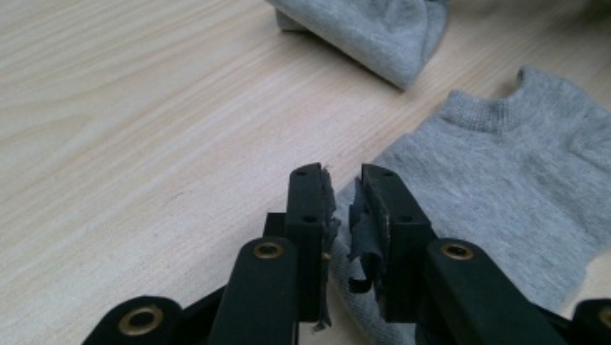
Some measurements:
Operator: How far into the scene is the folded sock at [357, 14], counting from the camera? Reply in plain English.
Robot: It's about 17 cm away.
Operator: If I drew a straight line from the surface at [477, 10] to the flat sock at [524, 195], how long would it be? Reply in plain English.
Robot: Roughly 12 cm in a straight line.
Operator: Distance from camera to the flat sock at [524, 195]: does it exceed 7 cm?
Robot: Yes.
Operator: Which has the larger distance to the camera, the surface at [379, 252] or the surface at [477, 10]? Reply in plain English.
Robot: The farther one is the surface at [477, 10].
